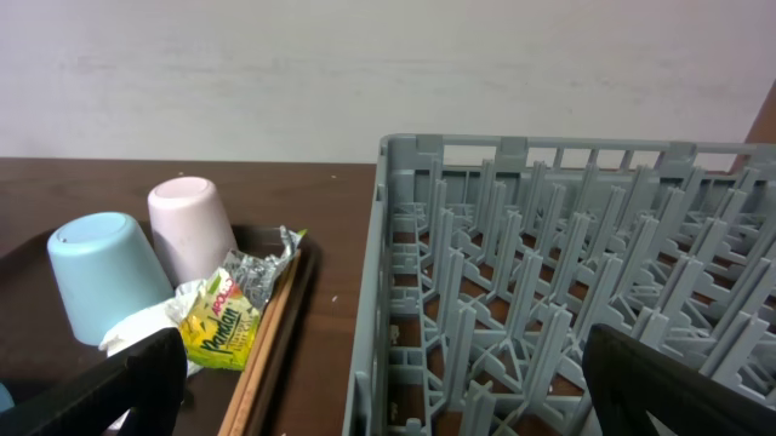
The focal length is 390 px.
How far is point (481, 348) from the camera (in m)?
0.29
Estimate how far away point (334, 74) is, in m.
0.55
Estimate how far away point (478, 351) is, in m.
0.28
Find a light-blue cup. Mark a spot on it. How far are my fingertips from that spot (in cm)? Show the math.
Where the fingertips would meet: pixel (383, 360), depth ≈ 9.5 cm
Light-blue cup: pixel (112, 279), depth ≈ 28.0 cm
Forward = object depth − fingertip depth = 28.0 − 9.5 = 18.5 cm
Right of the fingertips ≈ -19.6 cm
Down from the fingertips ≈ 1.0 cm
Distance = √(forward² + right² + down²) = √(18.5² + (-19.6)² + 1.0²) = 27.0 cm
